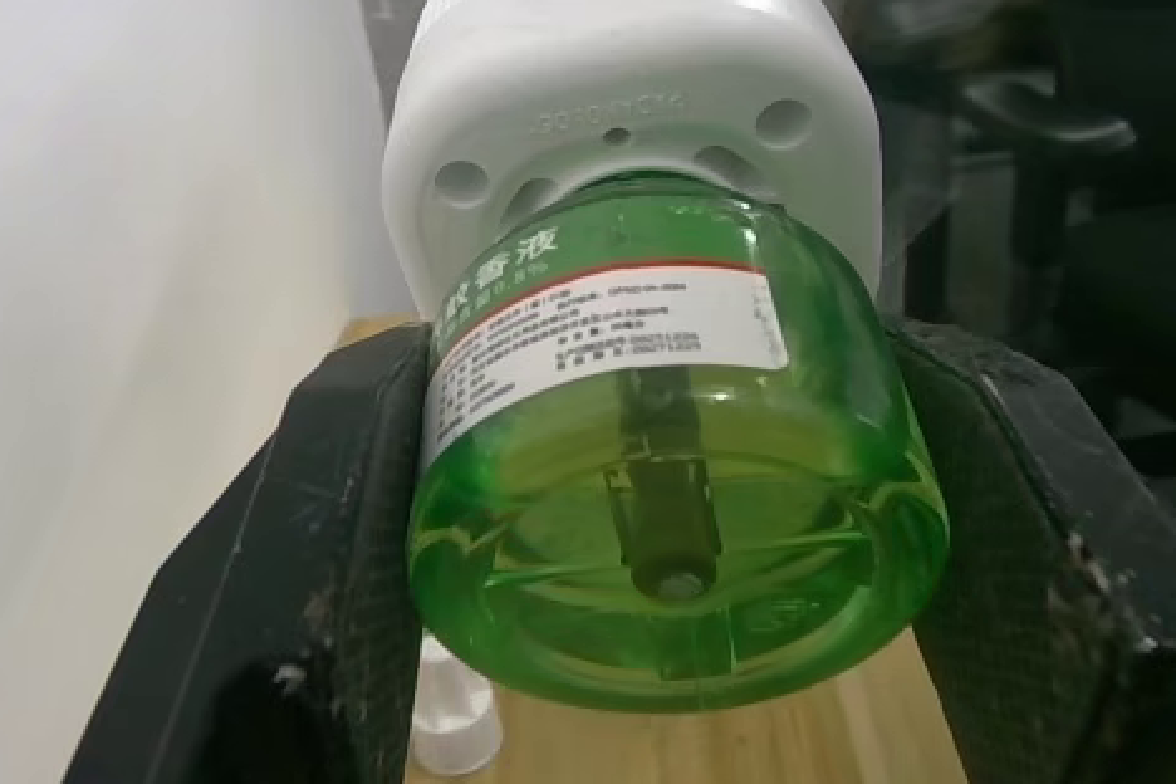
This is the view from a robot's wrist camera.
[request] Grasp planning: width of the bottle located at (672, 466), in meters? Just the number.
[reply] 0.036
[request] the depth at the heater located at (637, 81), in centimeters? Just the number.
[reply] 9.3
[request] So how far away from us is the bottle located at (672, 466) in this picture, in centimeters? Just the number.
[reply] 6.7
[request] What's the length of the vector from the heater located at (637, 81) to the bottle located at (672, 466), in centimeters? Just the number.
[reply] 4.0
